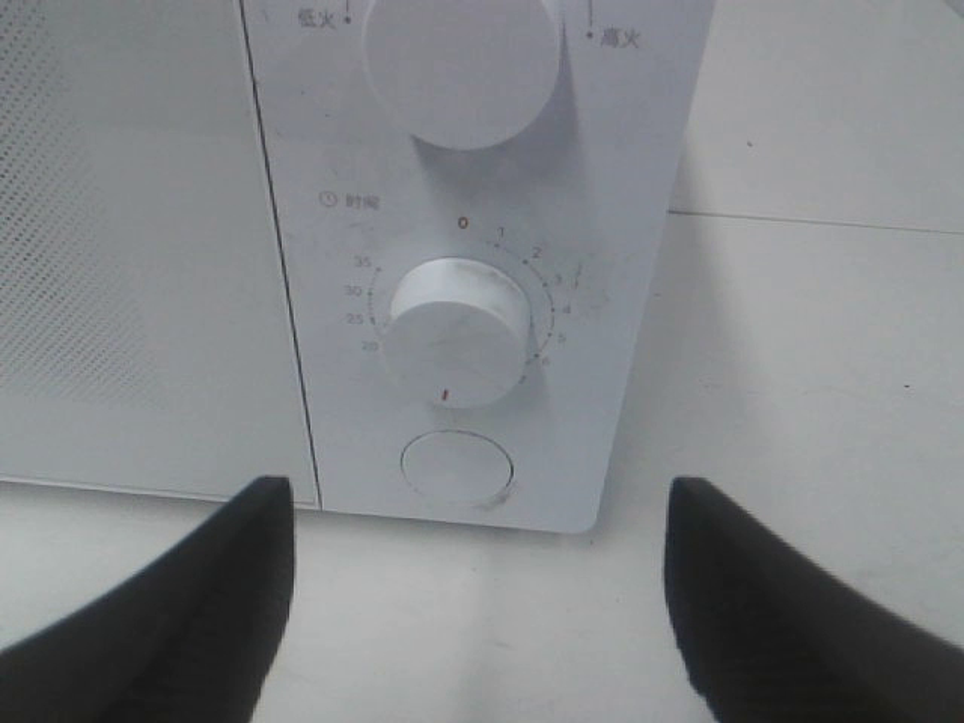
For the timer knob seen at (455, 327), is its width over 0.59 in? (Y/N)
Y
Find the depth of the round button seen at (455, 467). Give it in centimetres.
23.8 cm
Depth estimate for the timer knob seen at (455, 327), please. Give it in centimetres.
18.1 cm
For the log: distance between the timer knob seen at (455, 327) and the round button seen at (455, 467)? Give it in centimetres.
7.3 cm
